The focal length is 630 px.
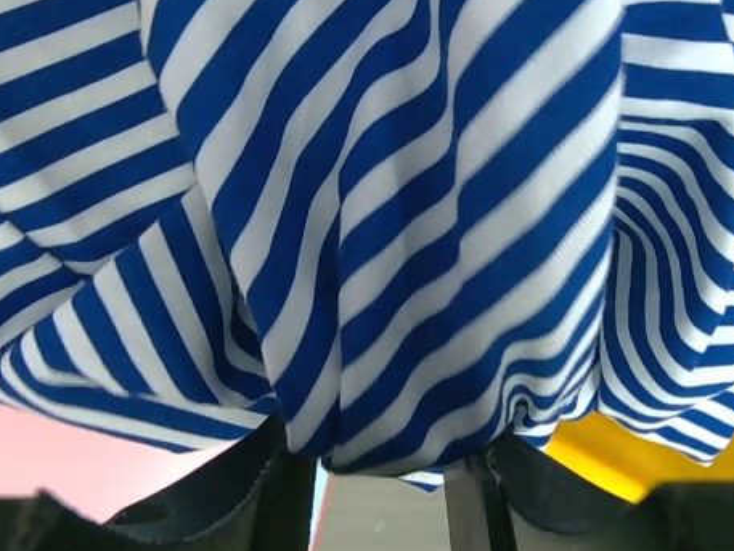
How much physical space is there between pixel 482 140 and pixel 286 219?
0.036m

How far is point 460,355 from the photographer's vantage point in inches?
3.95

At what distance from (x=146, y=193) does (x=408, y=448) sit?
0.072 metres

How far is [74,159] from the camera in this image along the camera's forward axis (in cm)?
12.7

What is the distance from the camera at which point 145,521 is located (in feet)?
0.238

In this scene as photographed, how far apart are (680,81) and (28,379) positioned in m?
0.134

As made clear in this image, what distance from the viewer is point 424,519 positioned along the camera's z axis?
10.40 inches

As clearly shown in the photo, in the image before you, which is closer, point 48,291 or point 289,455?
point 289,455

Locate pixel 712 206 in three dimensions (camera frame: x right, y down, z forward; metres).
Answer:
(0.067, -0.013, 0.119)

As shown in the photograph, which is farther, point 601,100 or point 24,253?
point 24,253

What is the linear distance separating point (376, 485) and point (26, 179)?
176mm

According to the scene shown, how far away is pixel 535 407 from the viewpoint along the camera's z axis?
108 mm

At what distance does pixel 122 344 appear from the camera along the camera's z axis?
0.390 ft

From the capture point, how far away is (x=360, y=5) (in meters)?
0.099

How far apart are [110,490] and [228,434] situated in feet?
0.271

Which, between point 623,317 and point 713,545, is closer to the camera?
point 713,545

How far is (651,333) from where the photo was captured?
13.8 cm

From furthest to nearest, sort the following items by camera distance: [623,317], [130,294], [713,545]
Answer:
[623,317] → [130,294] → [713,545]

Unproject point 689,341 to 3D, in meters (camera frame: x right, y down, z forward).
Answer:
(0.070, 0.014, 0.133)

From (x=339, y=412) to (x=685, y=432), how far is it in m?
0.102

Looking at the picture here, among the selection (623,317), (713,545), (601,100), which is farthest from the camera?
(623,317)

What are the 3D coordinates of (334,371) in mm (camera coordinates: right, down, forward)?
(-5, 17, 108)

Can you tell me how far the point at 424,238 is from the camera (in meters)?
0.099
